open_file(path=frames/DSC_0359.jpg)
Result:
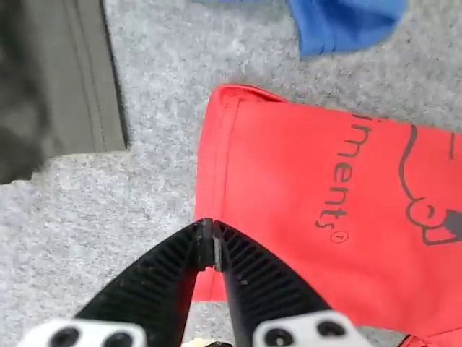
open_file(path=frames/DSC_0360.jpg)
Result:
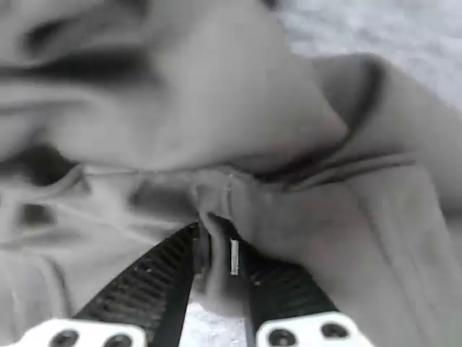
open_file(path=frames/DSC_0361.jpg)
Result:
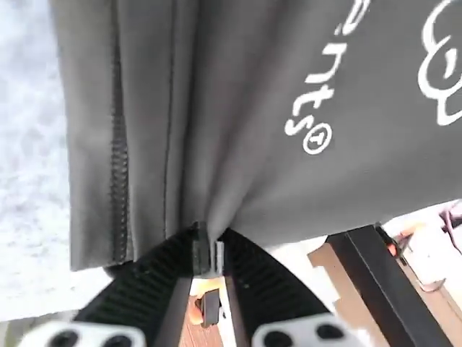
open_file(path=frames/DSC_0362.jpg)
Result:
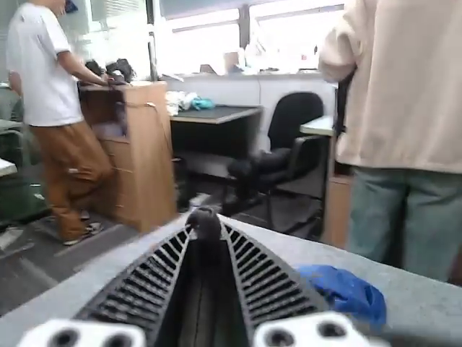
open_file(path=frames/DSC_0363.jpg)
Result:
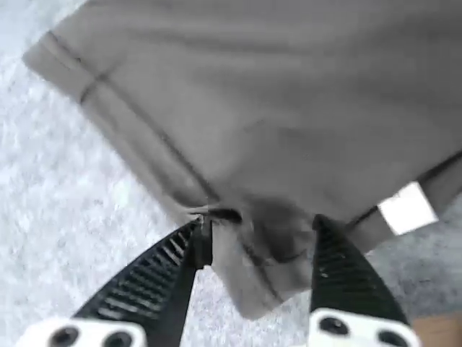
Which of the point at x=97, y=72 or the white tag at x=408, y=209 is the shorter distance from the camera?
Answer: the white tag at x=408, y=209
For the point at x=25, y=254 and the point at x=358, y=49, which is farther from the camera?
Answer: the point at x=25, y=254
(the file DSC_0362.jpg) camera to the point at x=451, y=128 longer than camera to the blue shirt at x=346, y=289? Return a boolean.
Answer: true
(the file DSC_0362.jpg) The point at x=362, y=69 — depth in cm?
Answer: approximately 84.1cm
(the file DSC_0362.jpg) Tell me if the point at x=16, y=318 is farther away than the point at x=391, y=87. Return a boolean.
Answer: false
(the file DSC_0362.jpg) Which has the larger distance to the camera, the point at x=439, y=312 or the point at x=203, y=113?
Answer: the point at x=203, y=113
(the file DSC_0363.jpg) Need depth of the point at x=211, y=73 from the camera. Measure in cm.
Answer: approximately 13.6cm
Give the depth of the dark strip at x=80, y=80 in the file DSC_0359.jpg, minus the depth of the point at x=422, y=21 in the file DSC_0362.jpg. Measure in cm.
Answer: -54.0cm
